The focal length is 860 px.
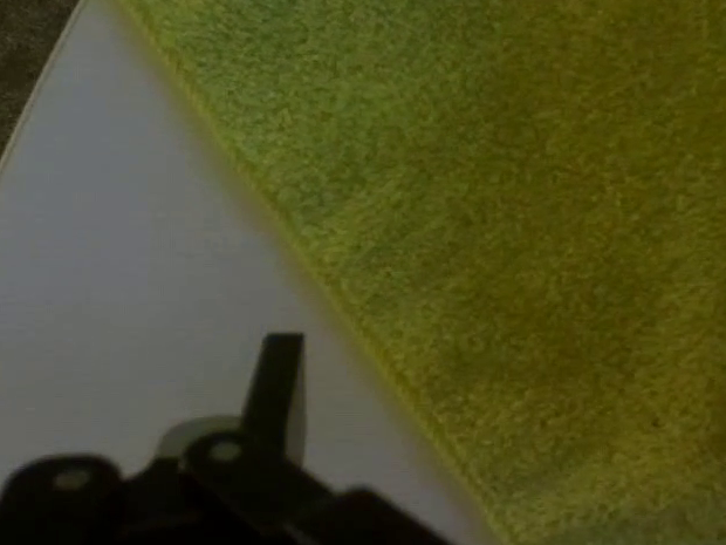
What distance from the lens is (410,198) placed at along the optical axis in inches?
8.86

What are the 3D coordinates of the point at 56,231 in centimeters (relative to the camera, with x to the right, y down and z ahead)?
(-8.9, -1.2, 25.2)

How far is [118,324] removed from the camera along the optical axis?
0.254 metres

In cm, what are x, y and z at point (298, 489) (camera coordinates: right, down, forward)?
(-0.8, 2.6, 10.4)

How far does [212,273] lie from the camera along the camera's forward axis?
244 millimetres

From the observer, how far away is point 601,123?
212 mm

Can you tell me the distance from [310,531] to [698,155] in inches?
6.17

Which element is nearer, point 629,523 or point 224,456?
point 224,456

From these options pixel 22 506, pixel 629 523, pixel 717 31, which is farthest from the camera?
pixel 629 523

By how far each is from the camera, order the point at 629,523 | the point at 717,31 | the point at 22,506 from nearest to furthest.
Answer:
the point at 22,506, the point at 717,31, the point at 629,523

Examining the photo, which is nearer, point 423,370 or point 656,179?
point 656,179

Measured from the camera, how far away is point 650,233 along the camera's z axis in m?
0.214

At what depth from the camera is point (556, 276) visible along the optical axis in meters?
0.220

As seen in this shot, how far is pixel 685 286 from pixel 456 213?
2.37 inches

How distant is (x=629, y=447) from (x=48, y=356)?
0.556 feet

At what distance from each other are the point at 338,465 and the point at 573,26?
134mm

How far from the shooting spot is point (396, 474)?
0.242 m

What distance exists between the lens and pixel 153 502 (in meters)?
0.110

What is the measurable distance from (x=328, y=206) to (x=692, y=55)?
9.9 centimetres

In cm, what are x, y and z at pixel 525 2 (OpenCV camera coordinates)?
(4.0, -6.7, 21.1)

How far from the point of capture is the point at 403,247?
22.8 cm

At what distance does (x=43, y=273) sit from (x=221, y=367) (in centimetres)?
6.1

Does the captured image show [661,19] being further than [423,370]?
No
